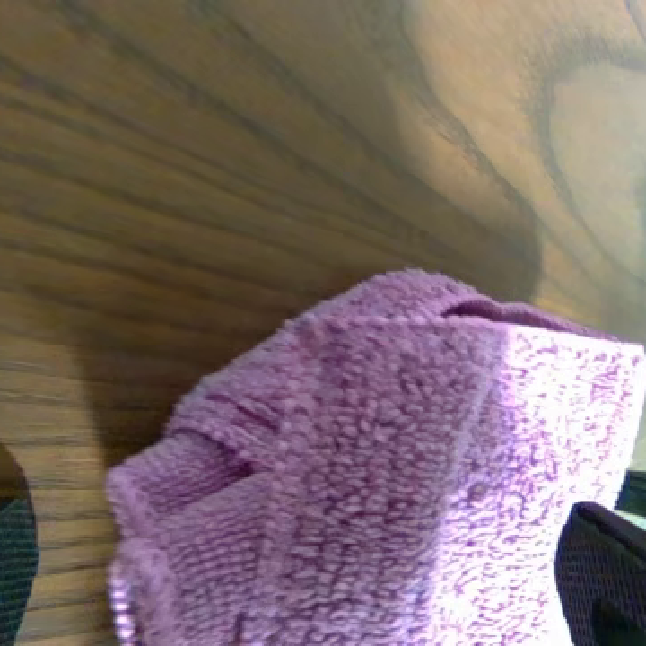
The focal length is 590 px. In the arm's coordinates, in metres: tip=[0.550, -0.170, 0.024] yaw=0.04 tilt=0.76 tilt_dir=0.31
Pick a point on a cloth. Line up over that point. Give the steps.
Cloth: pixel (366, 472)
Where the gripper would land: (284, 530)
Gap right in the picture ≈ 0.013 m
Gap up in the picture ≈ 0.008 m
Picture right, in the arm's axes = (cos(yaw), sin(yaw)) = (cos(0.04), sin(0.04)) = (0.999, 0.040)
Picture up, in the arm's axes = (-sin(yaw), cos(yaw)) = (-0.040, 0.999)
Move = gap right × picture right + gap up × picture up = 0.013 × (0.999, 0.040) + 0.008 × (-0.040, 0.999) = (0.013, 0.009) m
New position = tip + move = (0.550, -0.170) + (0.013, 0.009) = (0.563, -0.161) m
Length of the move = √(0.013² + 0.009²) = 0.016 m
Already lined up (within 0.02 m)? 0.016 < 0.02, so yes
